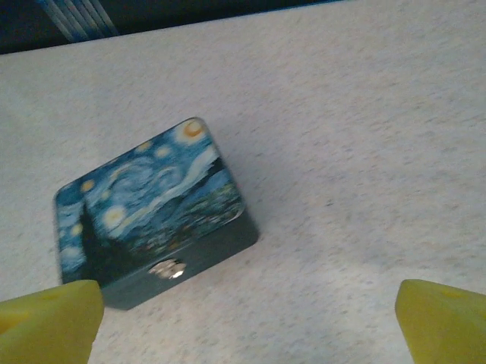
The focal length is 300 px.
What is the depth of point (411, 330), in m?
0.087
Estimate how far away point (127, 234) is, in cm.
26.0
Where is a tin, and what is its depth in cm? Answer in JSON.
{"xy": [152, 220], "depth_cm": 26.0}
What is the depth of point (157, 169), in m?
0.286
